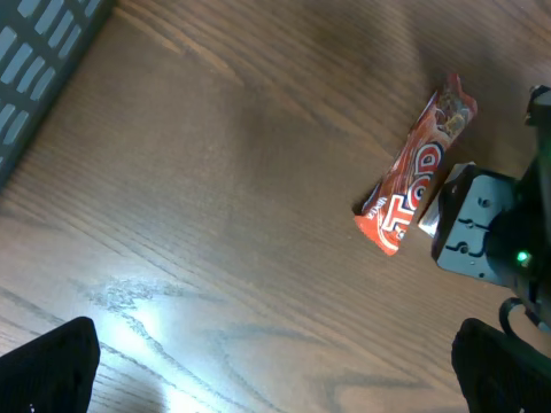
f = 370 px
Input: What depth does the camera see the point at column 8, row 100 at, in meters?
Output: around 0.231 m
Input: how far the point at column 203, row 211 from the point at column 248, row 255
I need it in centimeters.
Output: around 5.6 cm
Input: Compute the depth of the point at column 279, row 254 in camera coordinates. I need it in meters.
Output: around 0.340 m
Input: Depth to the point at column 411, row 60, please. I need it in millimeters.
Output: around 361 mm
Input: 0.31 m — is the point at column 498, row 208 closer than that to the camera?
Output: yes
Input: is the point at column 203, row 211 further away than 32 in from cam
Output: no
